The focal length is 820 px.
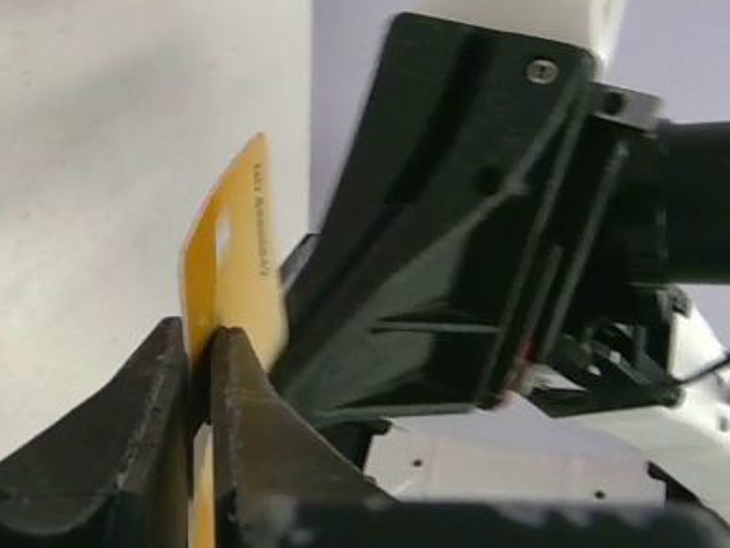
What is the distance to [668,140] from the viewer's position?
0.29 metres

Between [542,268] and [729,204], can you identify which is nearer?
[542,268]

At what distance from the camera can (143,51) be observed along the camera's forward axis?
467 mm

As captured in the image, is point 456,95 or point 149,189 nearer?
point 456,95

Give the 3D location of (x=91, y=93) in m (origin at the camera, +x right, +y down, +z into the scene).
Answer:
(-0.147, -0.098, 0.421)

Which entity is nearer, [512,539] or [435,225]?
[512,539]

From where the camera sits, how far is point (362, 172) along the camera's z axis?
8.43 inches

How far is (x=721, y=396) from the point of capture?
40.4cm

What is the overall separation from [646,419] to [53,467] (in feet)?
1.12

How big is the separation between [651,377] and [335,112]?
1.708 ft

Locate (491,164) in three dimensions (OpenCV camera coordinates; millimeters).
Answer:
(31, -27, 210)

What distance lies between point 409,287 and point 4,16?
249 mm

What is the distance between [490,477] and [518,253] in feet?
1.28

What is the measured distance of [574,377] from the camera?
1.129 feet

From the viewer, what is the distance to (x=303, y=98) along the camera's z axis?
77.1cm

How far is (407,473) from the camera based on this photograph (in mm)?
591

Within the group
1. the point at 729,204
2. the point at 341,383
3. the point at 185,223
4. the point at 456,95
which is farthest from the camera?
the point at 185,223

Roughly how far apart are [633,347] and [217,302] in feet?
0.81

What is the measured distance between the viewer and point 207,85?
561mm

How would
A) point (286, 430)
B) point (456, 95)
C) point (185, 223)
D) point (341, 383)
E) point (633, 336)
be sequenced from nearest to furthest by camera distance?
point (286, 430)
point (341, 383)
point (456, 95)
point (633, 336)
point (185, 223)

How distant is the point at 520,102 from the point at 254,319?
9.7cm

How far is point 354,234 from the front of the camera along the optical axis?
0.20 meters

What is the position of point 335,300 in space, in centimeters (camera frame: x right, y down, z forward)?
(-0.7, 0.6, 18.9)
